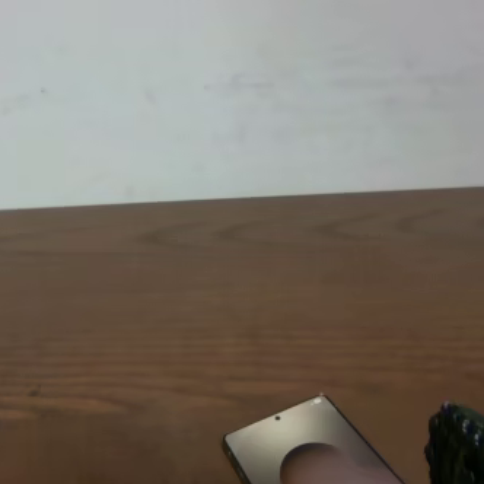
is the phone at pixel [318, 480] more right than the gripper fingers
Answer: yes
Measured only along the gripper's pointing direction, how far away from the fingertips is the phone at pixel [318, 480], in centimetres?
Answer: 11.1
